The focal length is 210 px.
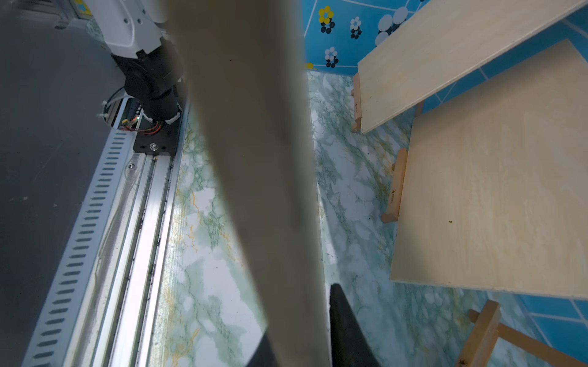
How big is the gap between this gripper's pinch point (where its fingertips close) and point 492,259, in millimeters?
301

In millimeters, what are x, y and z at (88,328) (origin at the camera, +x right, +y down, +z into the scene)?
(-281, 179, 265)

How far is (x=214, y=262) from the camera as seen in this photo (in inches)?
13.33

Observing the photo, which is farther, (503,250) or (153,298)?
(153,298)

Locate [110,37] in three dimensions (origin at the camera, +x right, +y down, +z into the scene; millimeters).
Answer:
(-285, -193, 298)

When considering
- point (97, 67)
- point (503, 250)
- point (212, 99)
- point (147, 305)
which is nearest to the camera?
point (212, 99)

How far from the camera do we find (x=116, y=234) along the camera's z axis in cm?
31.9

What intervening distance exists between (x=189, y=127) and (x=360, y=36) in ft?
1.816

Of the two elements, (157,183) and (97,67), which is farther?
(97,67)

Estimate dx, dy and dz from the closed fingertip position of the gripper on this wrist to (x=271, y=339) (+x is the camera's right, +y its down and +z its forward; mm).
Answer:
(-11, -6, -34)

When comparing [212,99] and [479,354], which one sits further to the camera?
[479,354]

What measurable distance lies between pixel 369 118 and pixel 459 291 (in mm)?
420

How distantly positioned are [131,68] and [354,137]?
0.495 meters

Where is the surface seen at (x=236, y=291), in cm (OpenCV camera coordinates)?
(-11.0, 16.7, 32.9)

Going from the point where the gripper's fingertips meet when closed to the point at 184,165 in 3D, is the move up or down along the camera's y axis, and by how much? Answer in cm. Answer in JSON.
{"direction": "up", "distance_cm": 7.7}

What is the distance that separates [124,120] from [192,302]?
348 millimetres

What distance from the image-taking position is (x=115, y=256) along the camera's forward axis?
306 mm

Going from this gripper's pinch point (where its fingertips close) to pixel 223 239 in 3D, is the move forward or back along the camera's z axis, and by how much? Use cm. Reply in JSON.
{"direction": "forward", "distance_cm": 26.4}

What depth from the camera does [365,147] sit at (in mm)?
581

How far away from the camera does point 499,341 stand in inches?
16.75

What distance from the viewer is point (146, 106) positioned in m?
0.385

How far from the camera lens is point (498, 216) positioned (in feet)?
0.940

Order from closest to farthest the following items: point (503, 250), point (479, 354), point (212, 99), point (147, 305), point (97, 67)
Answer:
1. point (212, 99)
2. point (503, 250)
3. point (147, 305)
4. point (479, 354)
5. point (97, 67)

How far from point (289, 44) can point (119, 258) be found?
0.394m

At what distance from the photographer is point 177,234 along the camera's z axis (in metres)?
0.342

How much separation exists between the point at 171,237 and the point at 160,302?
89 millimetres

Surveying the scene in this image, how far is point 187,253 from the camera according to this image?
1.092 ft
